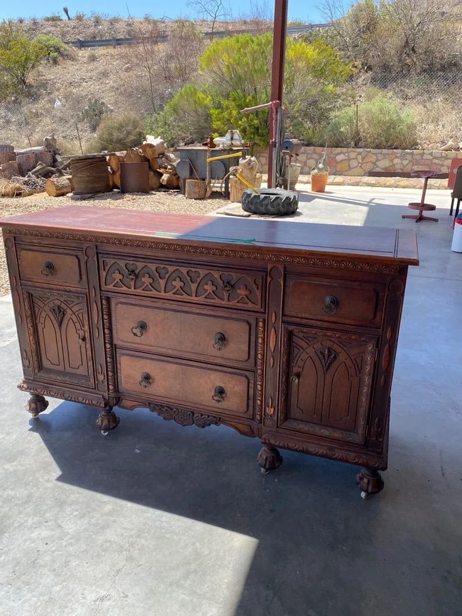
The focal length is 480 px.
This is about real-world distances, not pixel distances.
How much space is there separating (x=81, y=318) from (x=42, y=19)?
123 ft

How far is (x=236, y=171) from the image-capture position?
9.09 metres

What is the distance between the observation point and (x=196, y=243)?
1811 millimetres

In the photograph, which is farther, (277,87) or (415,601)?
(277,87)

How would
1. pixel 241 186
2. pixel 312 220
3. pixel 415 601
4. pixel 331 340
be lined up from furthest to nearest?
pixel 241 186, pixel 312 220, pixel 331 340, pixel 415 601

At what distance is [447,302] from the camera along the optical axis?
13.2 ft

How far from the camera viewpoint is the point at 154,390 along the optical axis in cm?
217

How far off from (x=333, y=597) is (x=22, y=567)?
101 centimetres

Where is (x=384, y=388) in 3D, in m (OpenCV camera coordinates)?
(0.57, 0.30, 1.79)

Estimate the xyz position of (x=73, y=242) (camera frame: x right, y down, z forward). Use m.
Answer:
(-0.67, -0.28, 2.05)

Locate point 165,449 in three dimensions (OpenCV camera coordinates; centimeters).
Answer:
(-31, 66, 224)

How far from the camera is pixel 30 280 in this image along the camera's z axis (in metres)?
2.20

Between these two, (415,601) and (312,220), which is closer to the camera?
(415,601)

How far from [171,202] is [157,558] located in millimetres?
7703

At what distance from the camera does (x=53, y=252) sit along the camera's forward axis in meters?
2.11

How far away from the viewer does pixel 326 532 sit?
5.74 feet

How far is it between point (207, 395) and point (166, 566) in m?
0.69

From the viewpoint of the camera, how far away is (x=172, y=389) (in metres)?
2.13

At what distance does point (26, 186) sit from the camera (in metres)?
9.61

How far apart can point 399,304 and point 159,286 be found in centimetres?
94

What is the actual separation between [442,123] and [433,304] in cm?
1147

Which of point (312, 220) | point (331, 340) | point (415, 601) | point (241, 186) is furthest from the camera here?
point (241, 186)

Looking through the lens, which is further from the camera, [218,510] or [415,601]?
[218,510]
